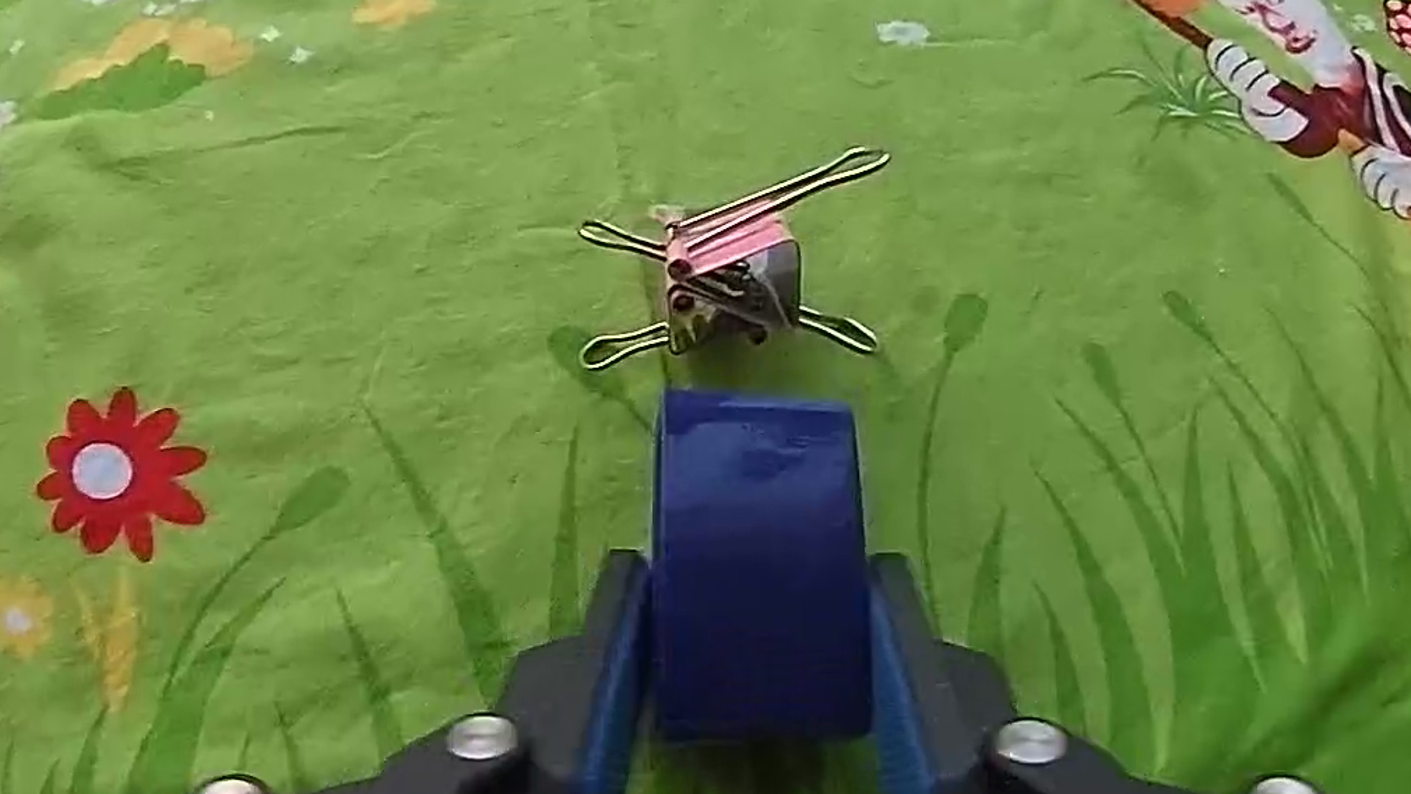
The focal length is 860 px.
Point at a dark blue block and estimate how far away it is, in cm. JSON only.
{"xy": [760, 597], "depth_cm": 10.8}
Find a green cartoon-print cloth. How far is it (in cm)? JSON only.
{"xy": [147, 105], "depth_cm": 16.4}
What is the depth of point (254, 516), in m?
0.127
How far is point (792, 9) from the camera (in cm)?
19.4
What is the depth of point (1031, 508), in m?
0.143
